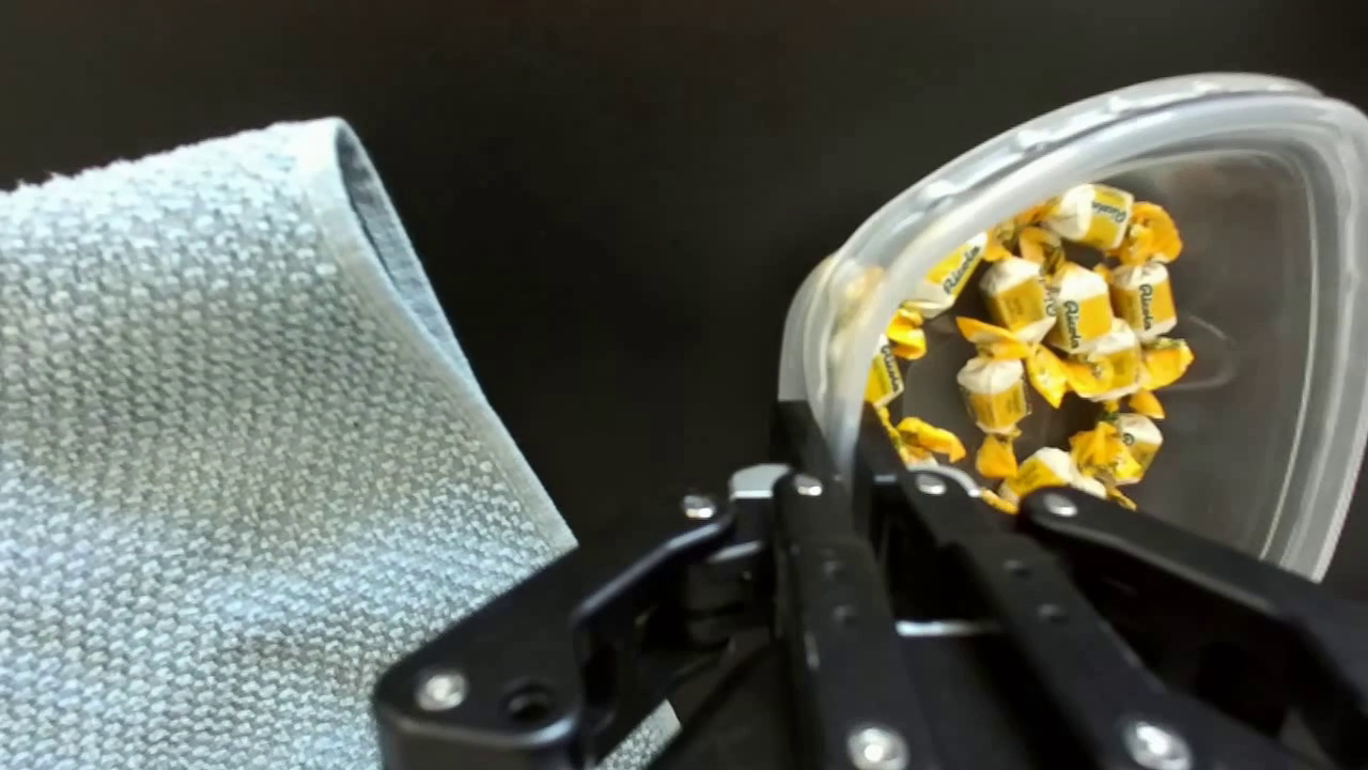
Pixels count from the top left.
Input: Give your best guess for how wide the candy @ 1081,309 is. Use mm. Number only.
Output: 15
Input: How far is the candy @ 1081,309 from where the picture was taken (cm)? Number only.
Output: 20.1
